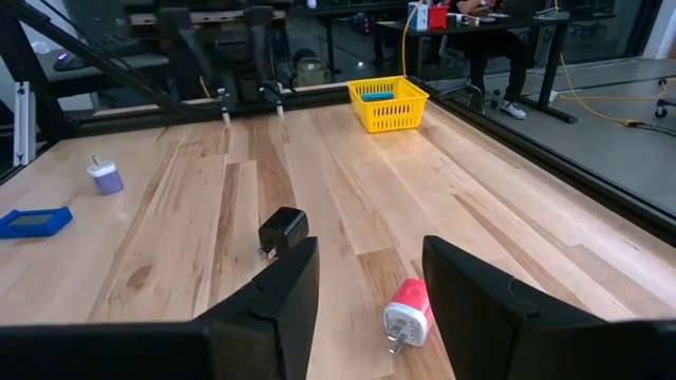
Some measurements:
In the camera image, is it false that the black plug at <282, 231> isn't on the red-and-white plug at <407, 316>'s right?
no
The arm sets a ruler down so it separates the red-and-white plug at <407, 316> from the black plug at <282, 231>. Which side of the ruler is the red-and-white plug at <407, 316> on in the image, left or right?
right
